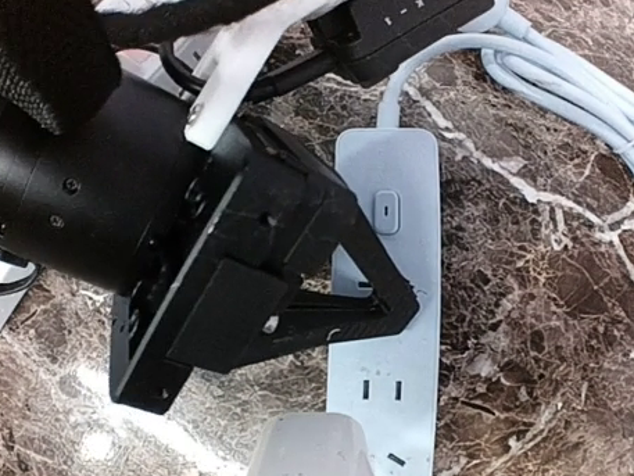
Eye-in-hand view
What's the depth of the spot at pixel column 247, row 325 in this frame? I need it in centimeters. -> 9.5 cm.
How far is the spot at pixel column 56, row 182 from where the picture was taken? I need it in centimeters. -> 9.0 cm.
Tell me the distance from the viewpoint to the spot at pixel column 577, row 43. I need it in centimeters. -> 22.2 cm.
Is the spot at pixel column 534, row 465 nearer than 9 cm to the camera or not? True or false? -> False.
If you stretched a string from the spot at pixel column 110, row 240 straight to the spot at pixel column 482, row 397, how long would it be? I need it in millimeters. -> 170 mm.
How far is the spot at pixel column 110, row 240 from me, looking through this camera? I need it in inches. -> 3.9 in.
